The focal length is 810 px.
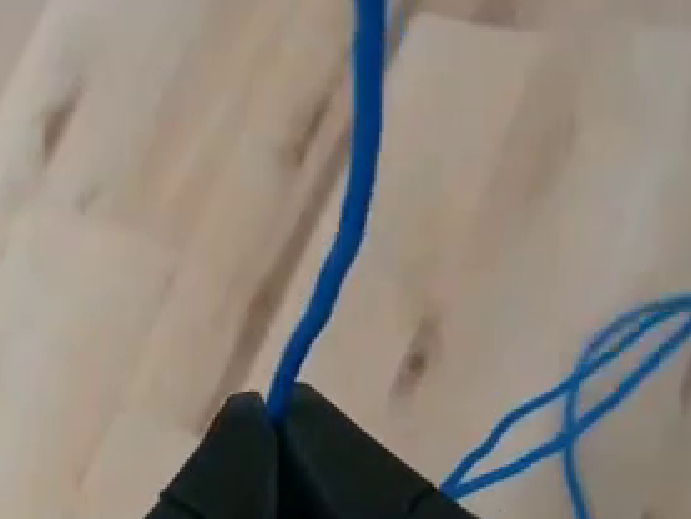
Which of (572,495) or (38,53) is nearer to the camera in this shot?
(572,495)

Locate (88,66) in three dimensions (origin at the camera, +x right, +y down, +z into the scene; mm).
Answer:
(-111, -84, 338)

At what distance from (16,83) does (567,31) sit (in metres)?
0.232

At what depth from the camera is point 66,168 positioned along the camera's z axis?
1.072 feet

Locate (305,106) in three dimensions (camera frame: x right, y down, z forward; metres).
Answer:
(-0.016, -0.055, 0.295)

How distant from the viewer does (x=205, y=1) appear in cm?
32.5

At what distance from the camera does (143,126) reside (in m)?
0.318

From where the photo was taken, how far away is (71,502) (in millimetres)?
281

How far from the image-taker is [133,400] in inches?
11.20

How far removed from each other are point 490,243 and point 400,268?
2.8 cm

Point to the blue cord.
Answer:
(362, 130)

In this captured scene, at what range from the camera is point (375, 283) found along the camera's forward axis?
268 mm

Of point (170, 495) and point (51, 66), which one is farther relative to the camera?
point (51, 66)

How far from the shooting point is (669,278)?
0.241m

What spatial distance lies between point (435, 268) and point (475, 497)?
7.0 cm

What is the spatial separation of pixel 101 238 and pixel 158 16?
97mm

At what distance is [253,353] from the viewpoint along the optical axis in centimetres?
27.4
